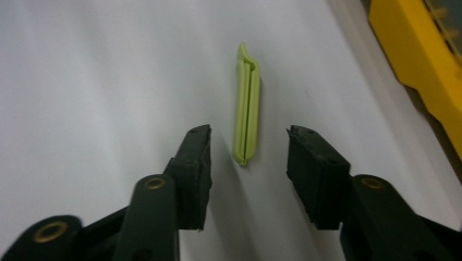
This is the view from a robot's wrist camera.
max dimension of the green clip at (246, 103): 60 mm.
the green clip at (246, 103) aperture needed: 11 mm.
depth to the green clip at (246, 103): 125 mm.
